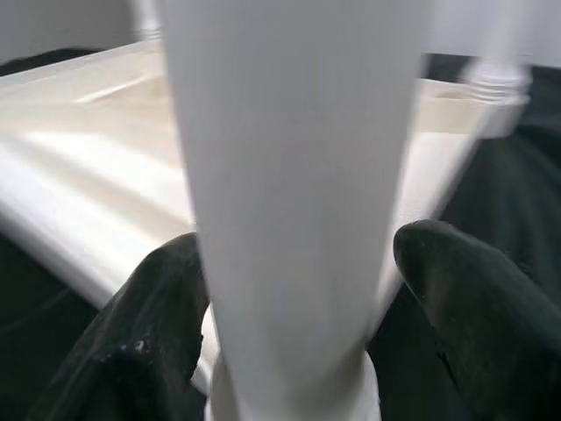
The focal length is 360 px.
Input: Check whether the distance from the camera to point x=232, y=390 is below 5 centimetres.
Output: no
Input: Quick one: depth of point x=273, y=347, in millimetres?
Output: 67 millimetres
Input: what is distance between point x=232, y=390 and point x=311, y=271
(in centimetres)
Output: 4 centimetres
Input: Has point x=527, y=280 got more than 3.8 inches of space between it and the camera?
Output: no
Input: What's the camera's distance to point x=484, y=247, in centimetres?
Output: 7 centimetres
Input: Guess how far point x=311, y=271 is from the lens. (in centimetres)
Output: 6 centimetres
